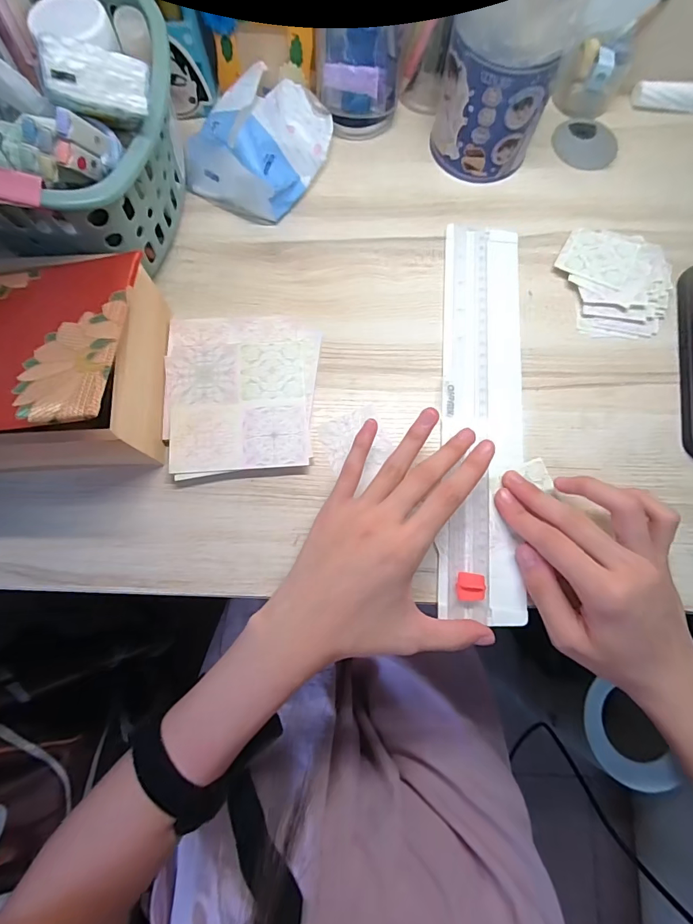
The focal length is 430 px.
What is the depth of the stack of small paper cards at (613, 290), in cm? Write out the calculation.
Endpoints: (554, 269), (671, 269)
True span ≈ 9.7 cm
Apparent span = 671 - 554 = 117 px
Distance from the camera = focal length · true span / apparent span = 430 · 9.7 / 117 = 35.6 cm
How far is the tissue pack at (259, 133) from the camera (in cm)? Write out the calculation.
Endpoints: (298, 83), (216, 204)
True span ≈ 12.5 cm
Apparent span = √((298 - 216)² + (204 - 83)²) = 146 px
Distance from the camera = focal length · true span / apparent span = 430 · 12.5 / 146 = 36.8 cm
